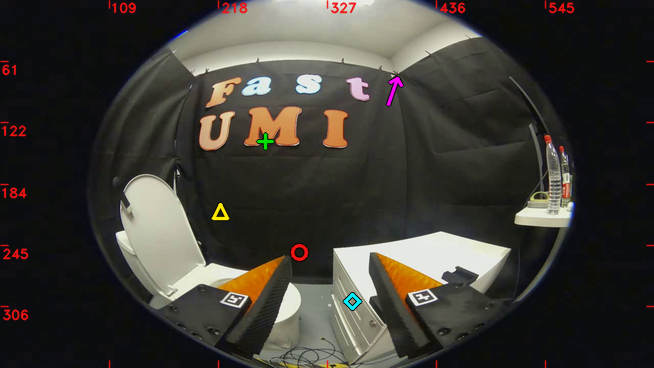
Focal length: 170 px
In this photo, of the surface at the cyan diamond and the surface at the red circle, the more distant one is the surface at the red circle.
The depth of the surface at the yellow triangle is 41.7 inches.
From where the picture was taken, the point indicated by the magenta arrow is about 45.0 inches away.
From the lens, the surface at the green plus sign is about 40.7 inches away.
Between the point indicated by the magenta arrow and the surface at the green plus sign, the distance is 53.3 inches.
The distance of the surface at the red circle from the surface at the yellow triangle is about 27.2 inches.
